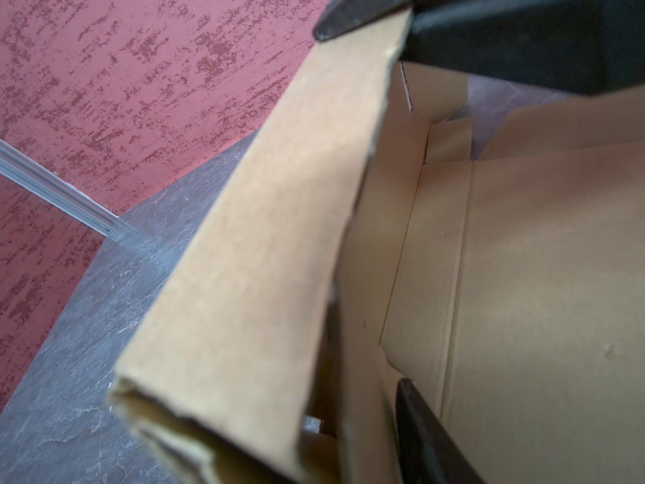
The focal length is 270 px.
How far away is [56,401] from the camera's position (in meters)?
0.328

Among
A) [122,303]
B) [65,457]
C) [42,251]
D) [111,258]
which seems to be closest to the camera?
[65,457]

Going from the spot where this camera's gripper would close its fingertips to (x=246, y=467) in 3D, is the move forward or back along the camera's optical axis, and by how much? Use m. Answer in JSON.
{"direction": "back", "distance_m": 0.062}

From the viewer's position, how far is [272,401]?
0.095ft

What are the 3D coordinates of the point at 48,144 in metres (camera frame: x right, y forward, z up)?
(-0.507, 0.523, 0.169)

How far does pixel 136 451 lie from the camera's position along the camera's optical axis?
226 millimetres

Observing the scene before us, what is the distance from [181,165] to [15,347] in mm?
386

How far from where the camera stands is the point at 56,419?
0.309 meters

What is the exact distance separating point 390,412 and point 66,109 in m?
0.657

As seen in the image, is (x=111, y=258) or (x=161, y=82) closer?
(x=161, y=82)

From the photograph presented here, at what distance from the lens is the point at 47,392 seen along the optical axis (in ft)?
1.152

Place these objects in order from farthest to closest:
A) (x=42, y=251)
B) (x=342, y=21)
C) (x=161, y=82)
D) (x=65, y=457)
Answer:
(x=42, y=251), (x=161, y=82), (x=65, y=457), (x=342, y=21)

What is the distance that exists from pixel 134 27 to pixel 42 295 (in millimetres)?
461

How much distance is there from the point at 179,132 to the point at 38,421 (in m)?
0.432

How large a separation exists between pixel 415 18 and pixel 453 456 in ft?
0.308

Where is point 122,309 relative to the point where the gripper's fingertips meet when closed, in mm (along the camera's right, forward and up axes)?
(-267, 277, -33)

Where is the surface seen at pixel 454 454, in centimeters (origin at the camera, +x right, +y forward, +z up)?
(3.1, 6.2, -4.6)

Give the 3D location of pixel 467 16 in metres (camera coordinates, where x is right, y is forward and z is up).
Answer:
(0.028, 0.051, 0.041)

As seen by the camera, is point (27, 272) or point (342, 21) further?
point (27, 272)

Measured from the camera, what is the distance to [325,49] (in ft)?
0.261

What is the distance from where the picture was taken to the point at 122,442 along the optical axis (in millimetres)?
241

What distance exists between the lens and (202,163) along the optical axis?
1.853 ft

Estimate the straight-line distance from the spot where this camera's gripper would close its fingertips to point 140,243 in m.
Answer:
0.485

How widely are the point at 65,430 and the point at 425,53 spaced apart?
0.429 m

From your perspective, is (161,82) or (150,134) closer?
(161,82)

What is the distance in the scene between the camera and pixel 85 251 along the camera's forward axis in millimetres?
599

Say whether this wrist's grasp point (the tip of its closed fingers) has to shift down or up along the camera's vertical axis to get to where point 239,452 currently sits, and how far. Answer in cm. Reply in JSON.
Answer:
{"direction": "up", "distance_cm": 2.8}
